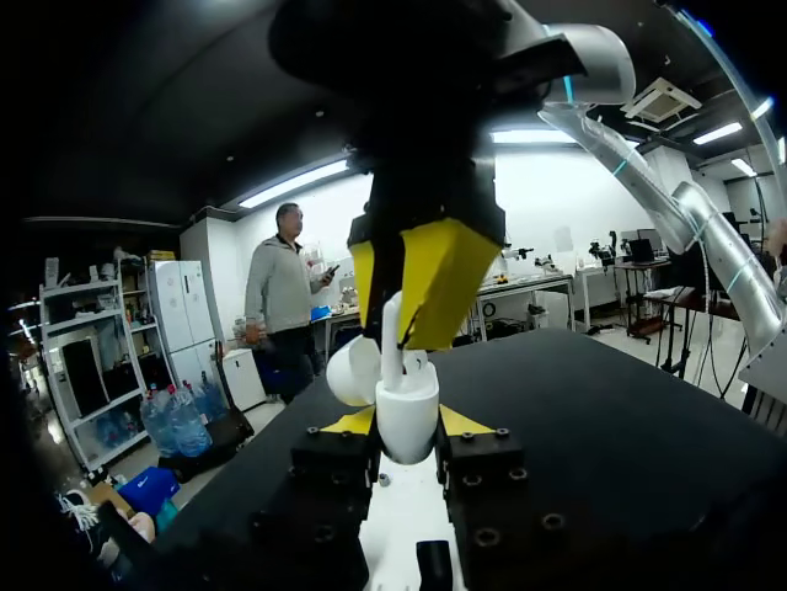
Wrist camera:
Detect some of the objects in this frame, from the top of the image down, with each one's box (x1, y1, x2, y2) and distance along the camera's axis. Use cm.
1. white workbench: [476, 275, 575, 341], 210.3 cm
2. white cabinet: [223, 350, 266, 411], 225.8 cm
3. clear plastic water bottle: [202, 371, 227, 420], 198.8 cm
4. clear plastic water bottle: [183, 380, 214, 425], 181.1 cm

